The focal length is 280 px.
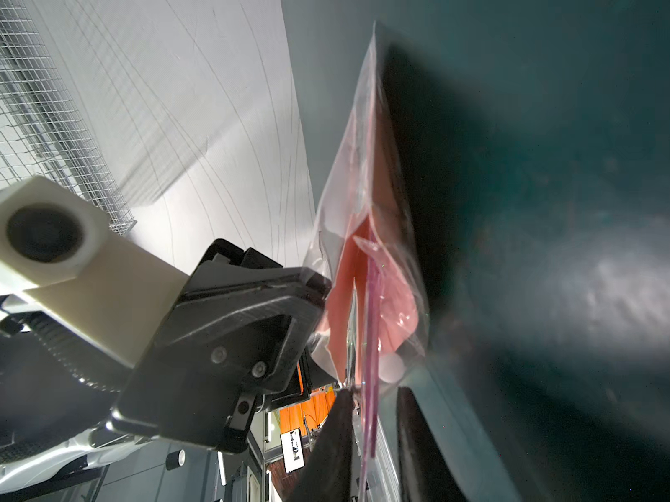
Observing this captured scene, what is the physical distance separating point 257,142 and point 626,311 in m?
0.618

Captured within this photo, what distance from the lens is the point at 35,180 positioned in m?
0.124

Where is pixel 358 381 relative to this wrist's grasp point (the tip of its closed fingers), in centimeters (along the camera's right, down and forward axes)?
(-0.2, -0.6, 0.5)

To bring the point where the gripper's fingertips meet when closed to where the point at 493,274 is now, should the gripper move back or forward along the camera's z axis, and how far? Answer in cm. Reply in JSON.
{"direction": "back", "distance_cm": 3.0}

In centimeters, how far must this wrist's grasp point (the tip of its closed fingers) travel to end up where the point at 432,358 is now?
3.6

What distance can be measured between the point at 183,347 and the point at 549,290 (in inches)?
5.54

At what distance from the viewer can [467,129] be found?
64 millimetres

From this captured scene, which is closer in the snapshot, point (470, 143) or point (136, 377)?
point (470, 143)

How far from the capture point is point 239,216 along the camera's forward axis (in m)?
0.655

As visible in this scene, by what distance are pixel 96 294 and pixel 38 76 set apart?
55.7 cm

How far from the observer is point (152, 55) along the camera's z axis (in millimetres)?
494

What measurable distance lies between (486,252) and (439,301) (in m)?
0.035

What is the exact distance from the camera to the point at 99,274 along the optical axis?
5.81 inches

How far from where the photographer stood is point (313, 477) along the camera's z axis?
2.48 inches

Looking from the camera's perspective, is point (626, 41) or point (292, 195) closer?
point (626, 41)

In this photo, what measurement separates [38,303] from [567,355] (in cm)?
18.6

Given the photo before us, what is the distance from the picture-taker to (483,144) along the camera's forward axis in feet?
0.197

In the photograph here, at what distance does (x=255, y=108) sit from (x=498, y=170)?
0.580m

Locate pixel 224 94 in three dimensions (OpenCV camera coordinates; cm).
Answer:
(-19.8, -26.8, 53.5)

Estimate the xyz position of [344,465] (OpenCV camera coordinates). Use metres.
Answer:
(0.003, 0.049, 0.070)

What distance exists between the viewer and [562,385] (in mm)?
51

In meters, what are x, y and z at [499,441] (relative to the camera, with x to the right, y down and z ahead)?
(0.047, 0.050, 0.076)

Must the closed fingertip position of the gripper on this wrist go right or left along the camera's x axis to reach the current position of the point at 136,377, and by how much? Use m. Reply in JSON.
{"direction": "left", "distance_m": 0.095}

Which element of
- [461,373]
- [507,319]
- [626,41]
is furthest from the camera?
[461,373]

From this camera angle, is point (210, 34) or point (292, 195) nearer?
point (210, 34)

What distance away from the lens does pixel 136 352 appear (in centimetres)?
14.7

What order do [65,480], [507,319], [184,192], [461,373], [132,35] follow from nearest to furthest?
[507,319], [461,373], [65,480], [132,35], [184,192]
